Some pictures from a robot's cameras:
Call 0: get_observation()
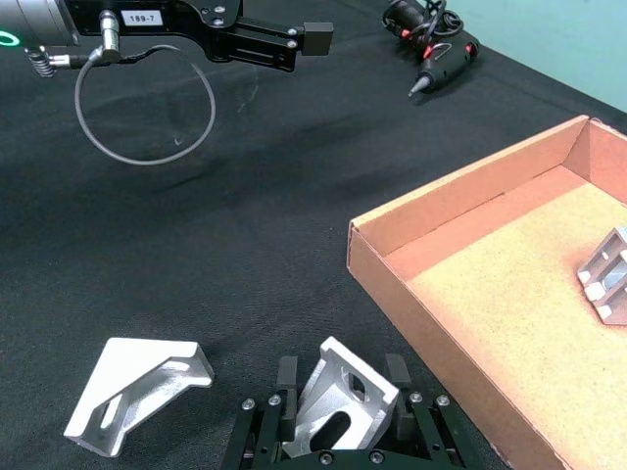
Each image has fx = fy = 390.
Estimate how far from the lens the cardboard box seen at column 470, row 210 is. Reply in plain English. The cardboard box seen at column 470, row 210 lies at roughly 261 millimeters from the camera.
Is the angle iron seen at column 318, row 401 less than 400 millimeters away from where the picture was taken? Yep
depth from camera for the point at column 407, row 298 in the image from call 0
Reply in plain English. The distance from the camera to the point at column 407, row 298 in the image from call 0 is 181 millimeters.
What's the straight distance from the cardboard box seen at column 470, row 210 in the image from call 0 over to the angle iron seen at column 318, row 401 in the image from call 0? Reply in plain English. The distance of the cardboard box seen at column 470, row 210 in the image from call 0 from the angle iron seen at column 318, row 401 in the image from call 0 is about 164 millimeters.
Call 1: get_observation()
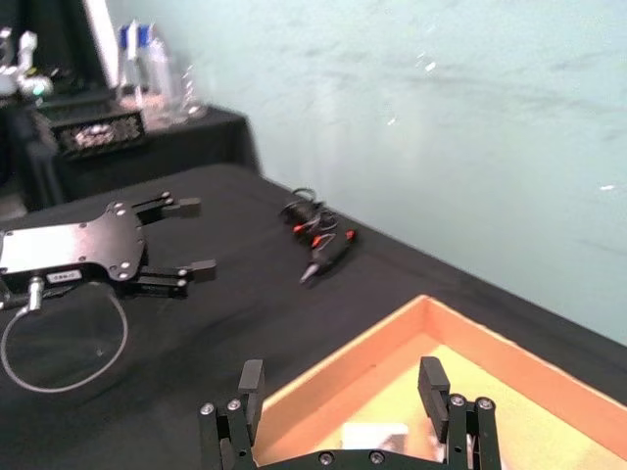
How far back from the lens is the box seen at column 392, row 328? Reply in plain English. The distance between the lens and the box seen at column 392, row 328 is 330 millimeters.
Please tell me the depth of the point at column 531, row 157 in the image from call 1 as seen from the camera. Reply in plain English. The camera sees the point at column 531, row 157 in the image from call 1 at a depth of 598 millimeters.
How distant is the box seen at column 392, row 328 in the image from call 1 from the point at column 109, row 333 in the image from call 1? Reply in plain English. The distance of the point at column 109, row 333 in the image from call 1 from the box seen at column 392, row 328 in the image from call 1 is about 269 millimeters.
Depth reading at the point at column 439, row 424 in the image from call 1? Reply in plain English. Looking through the camera, the point at column 439, row 424 in the image from call 1 is about 133 millimeters away.
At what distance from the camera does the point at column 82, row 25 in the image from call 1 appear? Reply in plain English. The distance from the camera to the point at column 82, row 25 in the image from call 1 is 1725 millimeters.
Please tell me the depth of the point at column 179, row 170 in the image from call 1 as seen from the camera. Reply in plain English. Relative to the camera, the point at column 179, row 170 in the image from call 1 sits at a depth of 1113 millimeters.
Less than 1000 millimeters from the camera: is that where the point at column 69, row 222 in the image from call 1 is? Yep
